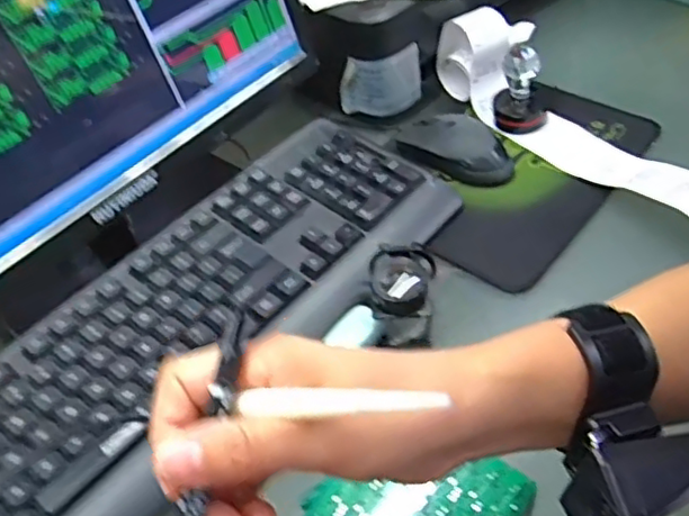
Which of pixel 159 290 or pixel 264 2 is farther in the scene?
pixel 264 2

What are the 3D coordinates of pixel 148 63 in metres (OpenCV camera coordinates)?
(-0.147, -0.148, 0.534)

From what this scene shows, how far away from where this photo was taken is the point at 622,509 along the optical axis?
0.873ft

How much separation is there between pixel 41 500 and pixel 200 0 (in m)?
0.360

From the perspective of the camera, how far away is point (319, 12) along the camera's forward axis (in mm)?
611

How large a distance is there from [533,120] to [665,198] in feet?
0.516

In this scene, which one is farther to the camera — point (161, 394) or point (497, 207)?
point (497, 207)

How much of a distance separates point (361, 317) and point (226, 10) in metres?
0.274

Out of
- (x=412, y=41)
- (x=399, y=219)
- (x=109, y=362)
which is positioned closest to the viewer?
(x=109, y=362)

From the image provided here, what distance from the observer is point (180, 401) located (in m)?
0.272

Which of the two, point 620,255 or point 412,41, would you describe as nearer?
point 620,255

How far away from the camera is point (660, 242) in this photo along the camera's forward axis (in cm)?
50.0

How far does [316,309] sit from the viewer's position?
1.666ft

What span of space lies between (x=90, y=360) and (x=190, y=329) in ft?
0.214

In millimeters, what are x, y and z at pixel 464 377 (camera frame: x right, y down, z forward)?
(48, 47, 275)

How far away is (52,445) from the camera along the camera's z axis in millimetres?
455

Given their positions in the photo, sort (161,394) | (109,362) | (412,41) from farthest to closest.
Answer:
(412,41) > (109,362) > (161,394)

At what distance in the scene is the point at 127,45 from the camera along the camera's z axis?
519 mm

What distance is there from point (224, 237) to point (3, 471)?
0.204 m

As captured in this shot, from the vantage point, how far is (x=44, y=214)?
1.661 ft

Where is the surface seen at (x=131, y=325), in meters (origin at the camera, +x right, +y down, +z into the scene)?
(-0.145, 0.045, 0.506)

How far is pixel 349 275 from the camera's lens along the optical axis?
20.51 inches

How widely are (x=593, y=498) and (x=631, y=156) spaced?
382 millimetres
